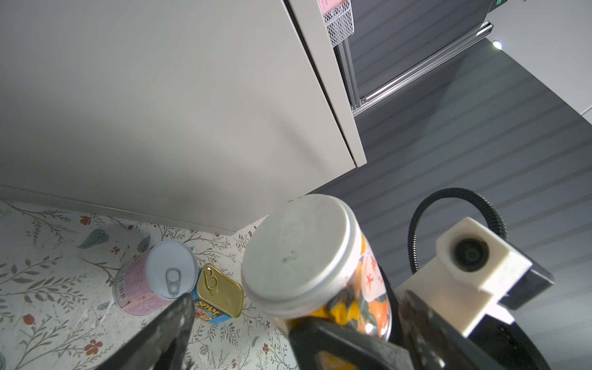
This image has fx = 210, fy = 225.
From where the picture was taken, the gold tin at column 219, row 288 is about 0.34 m away.
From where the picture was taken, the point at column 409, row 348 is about 0.09 m away.
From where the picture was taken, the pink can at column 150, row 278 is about 0.24 m away.
